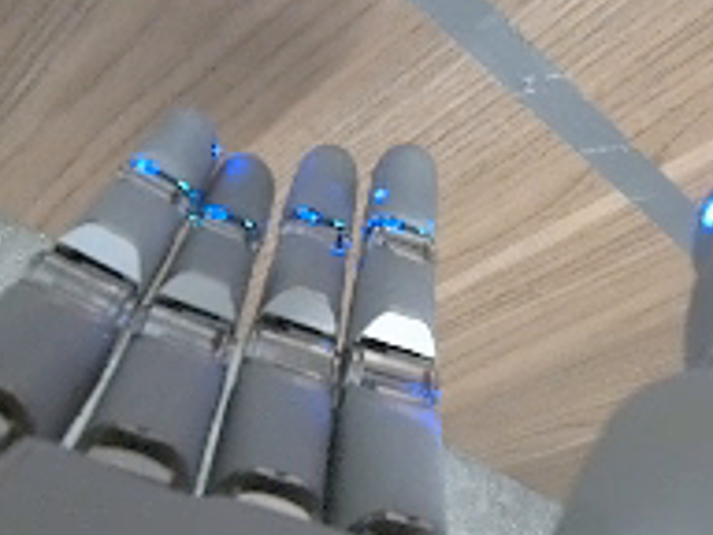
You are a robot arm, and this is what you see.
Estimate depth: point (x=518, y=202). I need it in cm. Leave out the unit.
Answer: 33.7
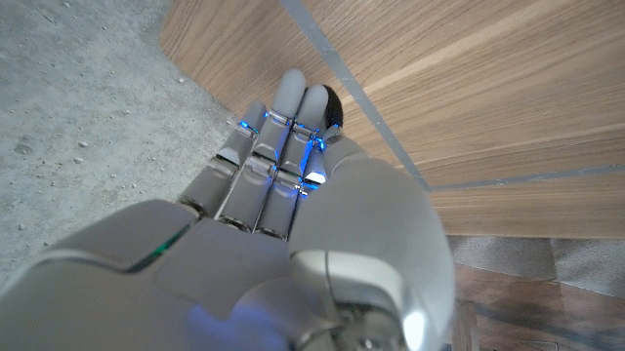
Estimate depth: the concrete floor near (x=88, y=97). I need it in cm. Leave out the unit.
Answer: 26.9
